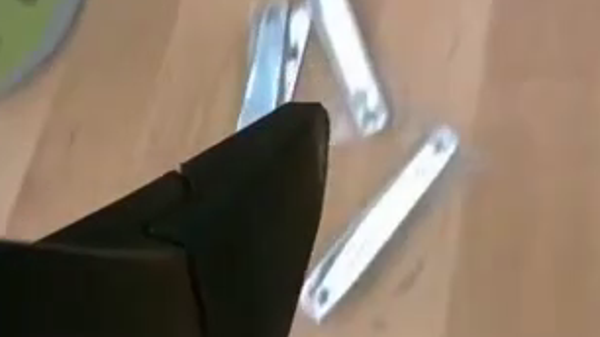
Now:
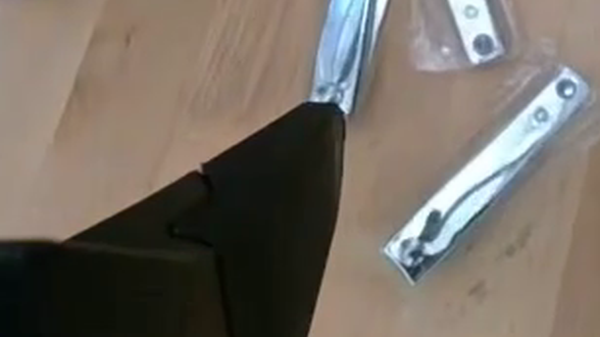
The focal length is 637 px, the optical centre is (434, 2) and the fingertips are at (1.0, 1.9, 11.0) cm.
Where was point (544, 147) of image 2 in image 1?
[427, 195]
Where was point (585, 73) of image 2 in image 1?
[456, 134]
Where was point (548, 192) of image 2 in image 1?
[432, 235]
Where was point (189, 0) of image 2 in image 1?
[124, 102]
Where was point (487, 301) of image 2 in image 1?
[387, 332]
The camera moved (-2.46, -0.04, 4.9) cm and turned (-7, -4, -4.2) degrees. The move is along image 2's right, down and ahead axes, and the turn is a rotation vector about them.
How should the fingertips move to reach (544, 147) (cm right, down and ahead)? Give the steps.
Match in image 1: (427, 195)
Lens distortion: small
Corrected for the turn = (427, 195) rotated by (7, 4, 4.2) degrees = (460, 113)
Disparity in x = 460 − 544 = -84 px
Pixels from centre = 460 − 434 = 26 px
Depth = (focal length × move right − pixels from centre × move ahead) ÷ disparity = (637 × (-2.46) − 26 × 4.9) ÷ (-84) = (-1567.02 − 127.4) ÷ (-84) = -1694.42 ÷ (-84) = 20.2 cm
Right of the camera = (x − centre x) × depth ÷ focal length = (544 − 434) × 20.2 ÷ 637 = 3.5 cm
Down from the camera = (y − centre y) × depth ÷ focal length = (147 − 2) × 20.2 ÷ 637 = 4.6 cm
Offset = (right, down, depth) − fingertips = (3.5, 4.6, 20.2) − (1.0, 1.9, 11.0) = (2.5, 2.7, 9.2) cm
Is that point where the fingertips would close? no
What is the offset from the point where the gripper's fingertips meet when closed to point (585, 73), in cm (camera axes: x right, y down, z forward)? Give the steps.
Match in image 1: (456, 134)
Lens distortion: small
Corrected for the turn = (456, 134) rotated by (7, 4, 4.2) degrees = (493, 58)
Disparity in x = 493 − 585 = -92 px
Pixels from centre = 493 − 434 = 59 px
Depth = (focal length × move right − pixels from centre × move ahead) ÷ disparity = (637 × (-2.46) − 59 × 4.9) ÷ (-92) = (-1567.02 − 289.1) ÷ (-92) = -1856.12 ÷ (-92) = 20.2 cm
Right of the camera = (x − centre x) × depth ÷ focal length = (585 − 434) × 20.2 ÷ 637 = 4.8 cm
Down from the camera = (y − centre y) × depth ÷ focal length = (73 − 2) × 20.2 ÷ 637 = 2.3 cm
Offset = (right, down, depth) − fingertips = (4.8, 2.3, 20.2) − (1.0, 1.9, 11.0) = (3.8, 0.4, 9.2) cm
Is that point where the fingertips would close? no
